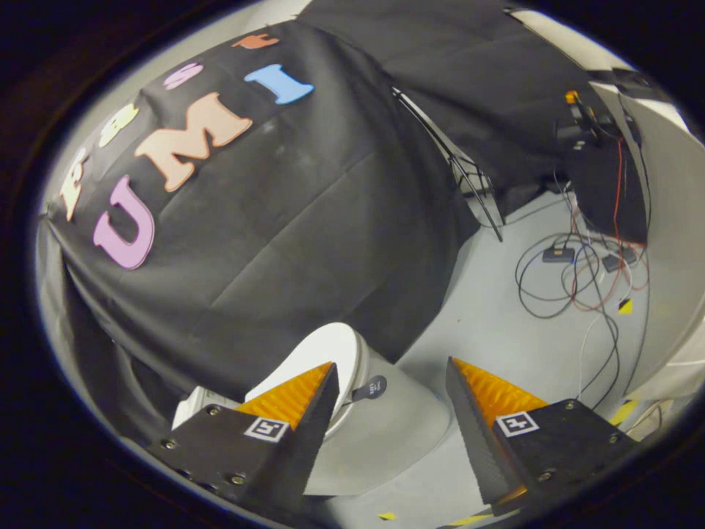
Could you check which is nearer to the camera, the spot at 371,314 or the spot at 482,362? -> spot at 482,362
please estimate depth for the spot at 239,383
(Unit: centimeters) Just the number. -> 76.7
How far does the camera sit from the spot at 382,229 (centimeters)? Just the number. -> 80.2
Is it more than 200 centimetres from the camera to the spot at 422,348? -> nope
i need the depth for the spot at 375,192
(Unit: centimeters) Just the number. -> 77.4
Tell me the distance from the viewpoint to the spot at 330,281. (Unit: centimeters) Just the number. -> 79.6
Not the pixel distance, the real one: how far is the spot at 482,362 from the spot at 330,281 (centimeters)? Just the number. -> 55.0
